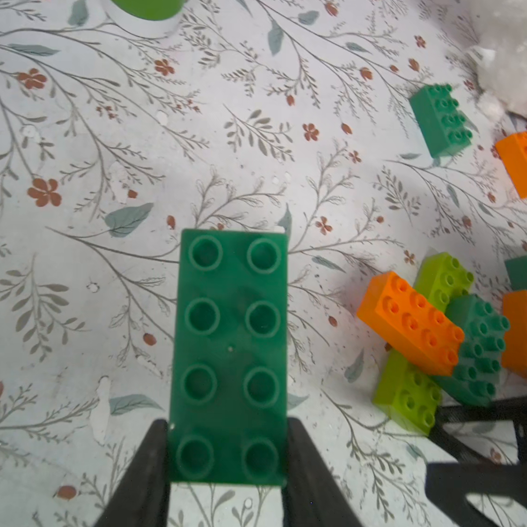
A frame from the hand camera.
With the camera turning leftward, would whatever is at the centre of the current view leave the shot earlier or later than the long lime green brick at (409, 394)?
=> later
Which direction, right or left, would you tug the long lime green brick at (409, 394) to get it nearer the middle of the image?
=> left
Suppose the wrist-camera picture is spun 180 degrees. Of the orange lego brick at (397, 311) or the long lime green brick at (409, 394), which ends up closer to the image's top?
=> the long lime green brick
